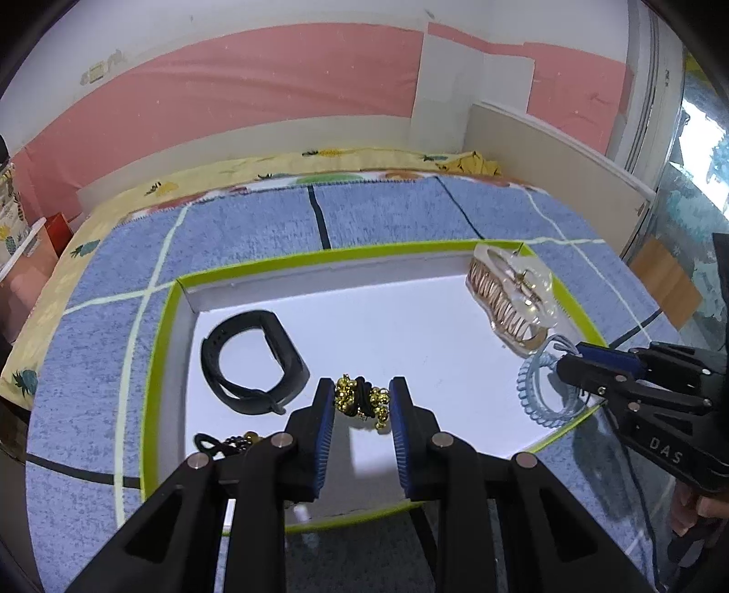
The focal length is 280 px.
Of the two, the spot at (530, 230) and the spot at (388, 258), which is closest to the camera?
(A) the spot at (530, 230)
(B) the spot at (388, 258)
(B) the spot at (388, 258)
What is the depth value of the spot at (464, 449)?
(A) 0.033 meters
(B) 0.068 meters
(B) 0.068 meters
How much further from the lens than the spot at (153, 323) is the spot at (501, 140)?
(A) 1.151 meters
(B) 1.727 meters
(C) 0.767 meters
(C) 0.767 meters
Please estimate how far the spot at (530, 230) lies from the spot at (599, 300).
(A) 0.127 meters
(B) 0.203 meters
(A) 0.127 meters
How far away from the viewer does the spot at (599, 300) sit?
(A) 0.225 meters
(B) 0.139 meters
(A) 0.225 meters
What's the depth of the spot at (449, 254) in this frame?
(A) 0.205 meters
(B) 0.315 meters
(A) 0.205 meters
